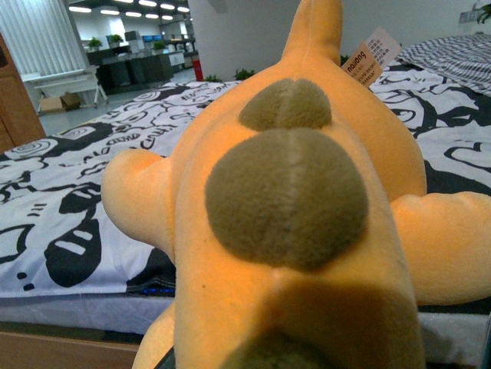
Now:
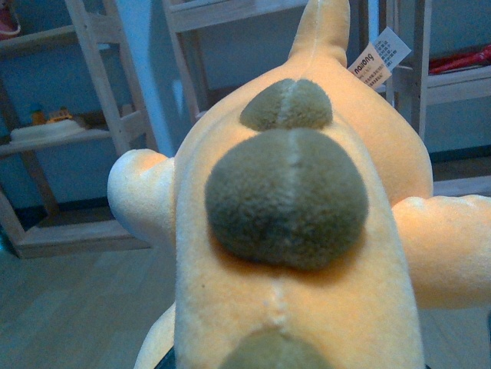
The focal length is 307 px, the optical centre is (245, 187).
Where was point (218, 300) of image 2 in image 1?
moved
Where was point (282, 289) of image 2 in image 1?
moved
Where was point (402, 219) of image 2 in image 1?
moved
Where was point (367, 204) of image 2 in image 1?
on the gripper
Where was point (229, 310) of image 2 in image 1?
moved
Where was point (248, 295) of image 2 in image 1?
moved
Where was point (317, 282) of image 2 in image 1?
moved
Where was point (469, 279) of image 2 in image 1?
moved
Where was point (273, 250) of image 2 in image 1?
on the gripper
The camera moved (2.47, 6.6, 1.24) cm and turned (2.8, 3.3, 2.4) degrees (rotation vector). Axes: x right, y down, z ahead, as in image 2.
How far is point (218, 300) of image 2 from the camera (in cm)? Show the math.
Same point in image 1: it moved, so can't triangulate
Estimated depth ≈ 6.4 cm
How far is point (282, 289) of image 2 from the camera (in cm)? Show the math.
Same point in image 1: it moved, so can't triangulate
Estimated depth ≈ 6.0 cm
